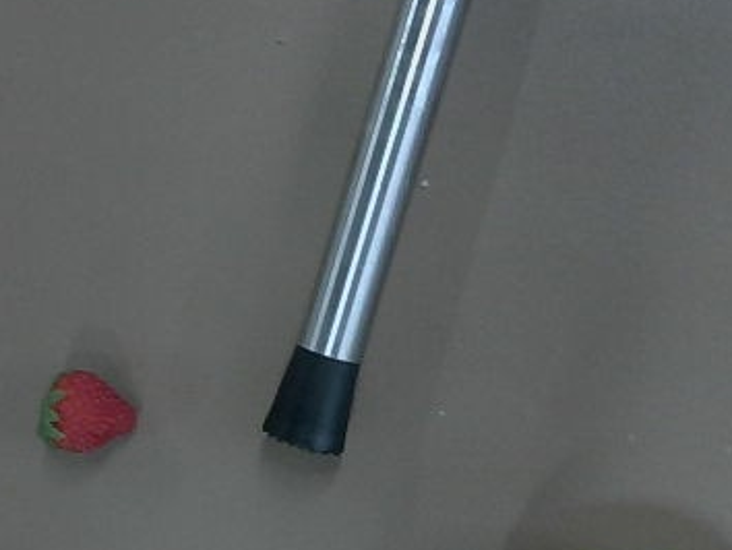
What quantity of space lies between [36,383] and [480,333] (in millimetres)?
187

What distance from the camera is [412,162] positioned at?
0.354 meters

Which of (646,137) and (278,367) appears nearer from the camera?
(646,137)

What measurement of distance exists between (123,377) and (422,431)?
0.125 metres

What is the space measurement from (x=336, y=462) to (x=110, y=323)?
109 millimetres

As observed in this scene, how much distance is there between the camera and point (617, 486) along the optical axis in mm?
352

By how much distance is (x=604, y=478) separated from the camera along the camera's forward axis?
1.159 feet

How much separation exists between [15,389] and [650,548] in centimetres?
26.1

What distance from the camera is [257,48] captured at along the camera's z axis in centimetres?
38.0

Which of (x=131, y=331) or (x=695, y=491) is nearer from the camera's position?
(x=695, y=491)

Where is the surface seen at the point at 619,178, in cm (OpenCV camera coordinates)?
(9.2, -3.5, 35.4)

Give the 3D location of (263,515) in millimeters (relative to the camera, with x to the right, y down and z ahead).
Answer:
(-41, 96, 376)

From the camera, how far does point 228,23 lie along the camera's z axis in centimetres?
38.3

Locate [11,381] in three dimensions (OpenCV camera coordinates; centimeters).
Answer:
(-15.1, 4.5, 39.8)

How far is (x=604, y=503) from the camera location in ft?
1.158

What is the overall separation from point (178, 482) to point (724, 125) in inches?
9.76

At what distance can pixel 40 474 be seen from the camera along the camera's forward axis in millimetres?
395

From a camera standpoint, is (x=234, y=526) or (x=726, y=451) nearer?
(x=726, y=451)

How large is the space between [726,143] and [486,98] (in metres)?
0.086

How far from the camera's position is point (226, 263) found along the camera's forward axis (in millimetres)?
381

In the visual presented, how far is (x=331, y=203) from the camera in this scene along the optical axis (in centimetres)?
37.3
